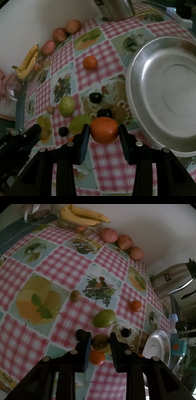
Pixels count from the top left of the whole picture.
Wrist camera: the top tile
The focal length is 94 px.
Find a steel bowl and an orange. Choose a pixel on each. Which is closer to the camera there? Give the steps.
Steel bowl: pixel (136, 104), depth ≈ 13.9 cm
Orange: pixel (104, 130), depth ≈ 10.8 cm
Depths: 10.8 < 13.9
Closer to the camera: orange
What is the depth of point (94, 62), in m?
0.20
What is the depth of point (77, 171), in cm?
17.9
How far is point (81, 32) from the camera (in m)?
0.30
